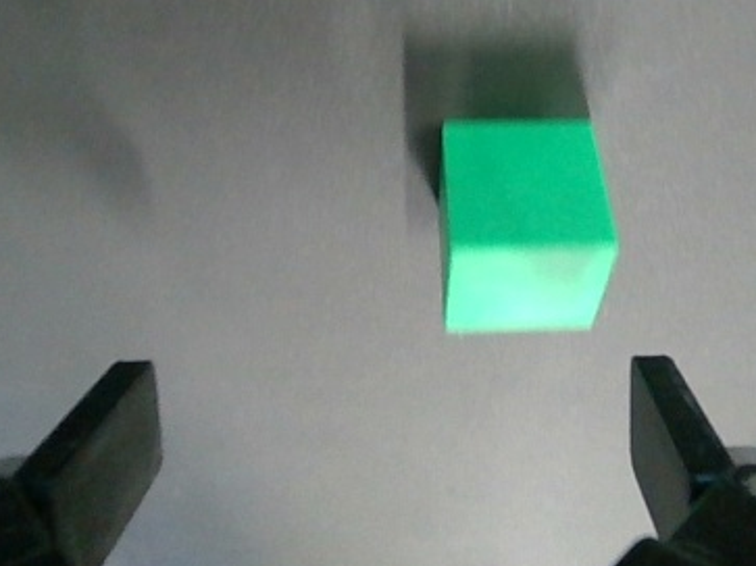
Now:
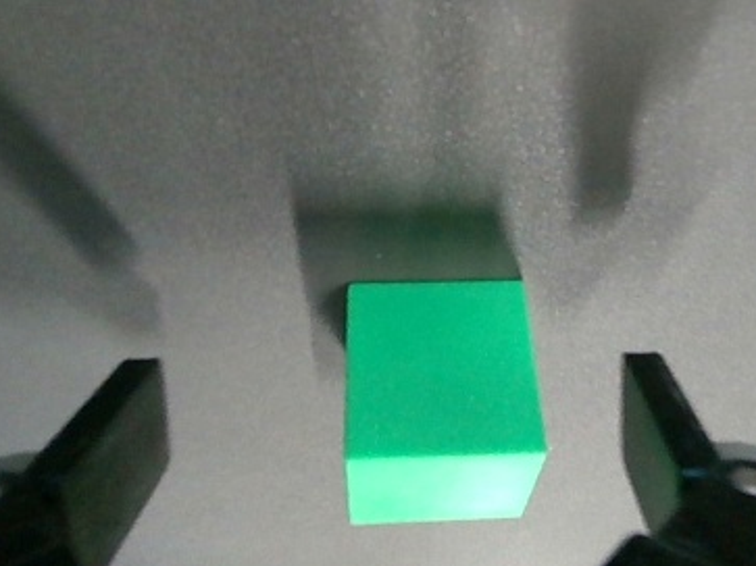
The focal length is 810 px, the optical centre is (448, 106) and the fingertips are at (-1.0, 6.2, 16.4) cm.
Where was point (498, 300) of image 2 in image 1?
[571, 134]
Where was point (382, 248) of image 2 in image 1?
[472, 87]
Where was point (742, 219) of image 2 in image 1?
out of view
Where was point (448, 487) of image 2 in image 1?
[536, 287]
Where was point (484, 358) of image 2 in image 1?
[561, 175]
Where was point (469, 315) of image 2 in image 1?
[547, 144]
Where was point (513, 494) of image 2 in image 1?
[587, 298]
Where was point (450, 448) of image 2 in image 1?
[537, 240]
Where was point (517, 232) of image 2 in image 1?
[589, 69]
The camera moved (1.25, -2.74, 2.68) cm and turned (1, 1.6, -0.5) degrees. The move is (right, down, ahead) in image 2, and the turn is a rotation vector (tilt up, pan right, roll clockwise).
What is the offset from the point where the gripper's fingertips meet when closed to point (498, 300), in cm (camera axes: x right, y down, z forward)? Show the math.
Same point in image 1: (571, 134)
Lens distortion: small
With the camera's turn undone = (571, 134) rotated by (-1, -1.6, 0.5) degrees = (548, 149)
Parallax in y = 149 - 300 = -151 px
Pixels from centre = 149 - 106 = 43 px
Depth = (focal length × move down - pixels from centre × move ahead) / parallax = (810 × (-2.74) - 43 × 2.68) / (-151) = (-2219.4 - 115.24) / (-151) = -2334.64 / (-151) = 15.5 cm
Right of the camera = (x - centre x) × depth / focal length = (498 - 448) × 15.5 / 810 = 1.0 cm
Down from the camera = (y - centre y) × depth / focal length = (300 - 106) × 15.5 / 810 = 3.7 cm
Offset = (right, down, depth) - fingertips = (1.0, 3.7, 15.5) - (-1.0, 6.2, 16.4) = (2.0, -2.5, -0.9) cm
If I closed now, would that point be between the fingertips? no
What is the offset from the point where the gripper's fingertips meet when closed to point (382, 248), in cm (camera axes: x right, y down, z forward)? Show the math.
Same point in image 1: (472, 87)
Lens distortion: small
With the camera's turn undone = (472, 87) rotated by (-1, -1.6, 0.5) degrees = (449, 101)
Parallax in y = 101 - 248 = -147 px
Pixels from centre = 101 - 106 = -5 px
Depth = (focal length × move down - pixels from centre × move ahead) / parallax = (810 × (-2.74) - (-5) × 2.68) / (-147) = (-2219.4 - (-13.4)) / (-147) = -2206 / (-147) = 15.0 cm
Right of the camera = (x - centre x) × depth / focal length = (382 - 448) × 15.0 / 810 = -1.2 cm
Down from the camera = (y - centre y) × depth / focal length = (248 - 106) × 15.0 / 810 = 2.6 cm
Offset = (right, down, depth) - fingertips = (-1.2, 2.6, 15.0) - (-1.0, 6.2, 16.4) = (-0.2, -3.6, -1.4) cm
If I closed now, would that point be between the fingertips? no
